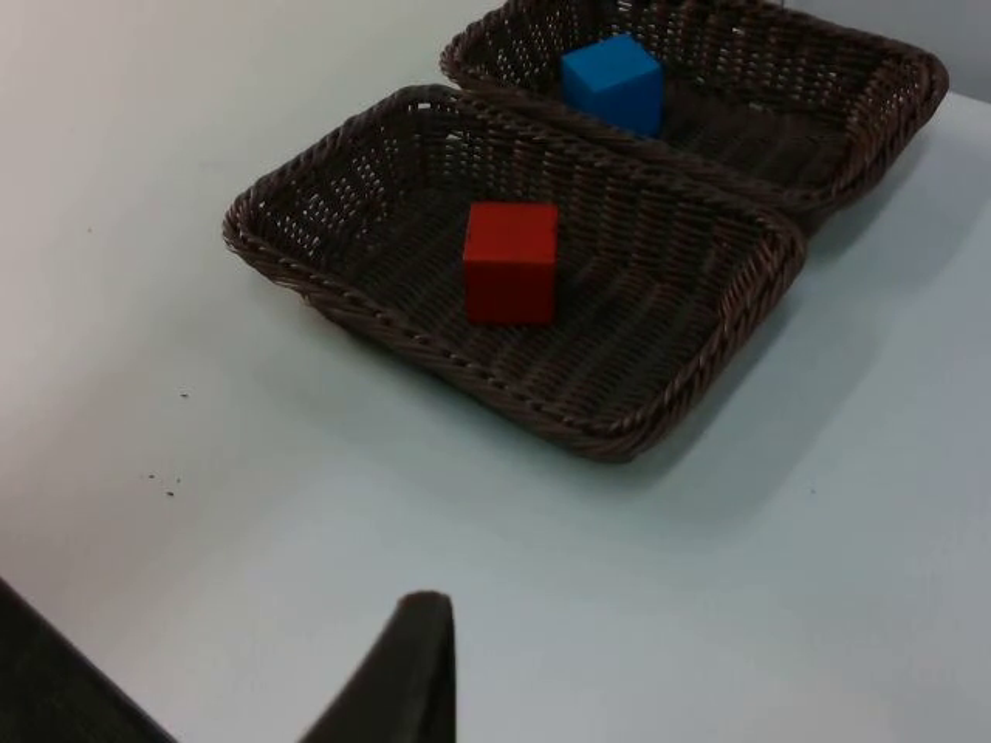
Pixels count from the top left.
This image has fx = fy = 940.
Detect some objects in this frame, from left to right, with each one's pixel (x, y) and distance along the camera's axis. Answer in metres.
red cube: [510, 251]; 0.508 m
blue cube: [615, 81]; 0.605 m
brown wicker basket: [661, 280]; 0.560 m
brown wicker basket: [799, 115]; 0.659 m

